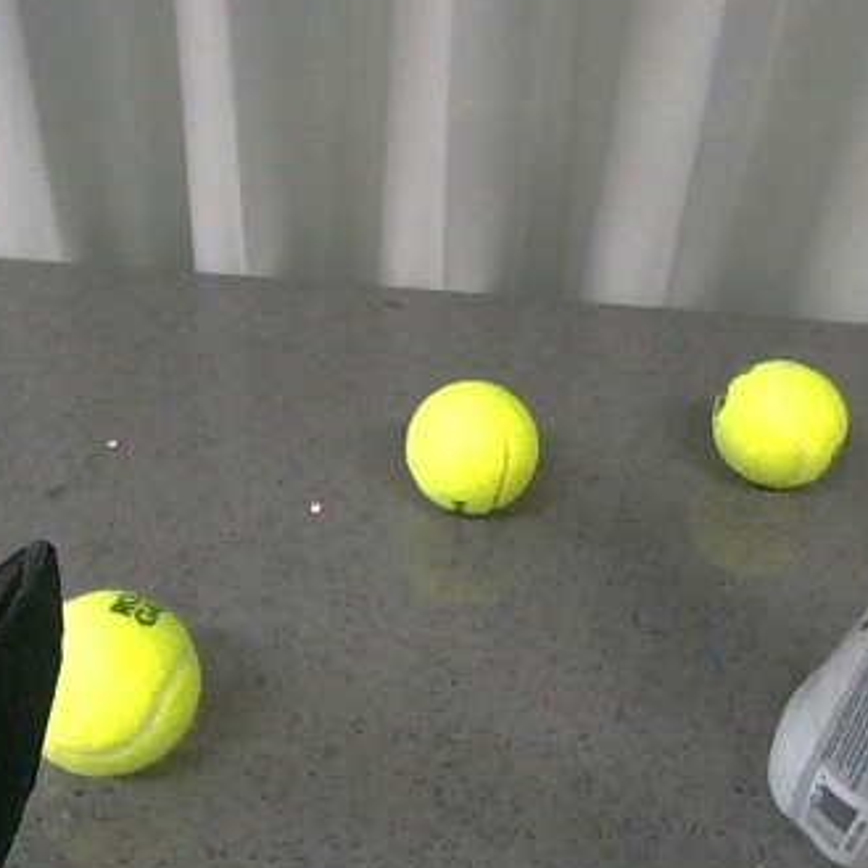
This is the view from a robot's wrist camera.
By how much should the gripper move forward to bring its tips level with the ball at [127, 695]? 18.4cm
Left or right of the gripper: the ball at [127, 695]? left
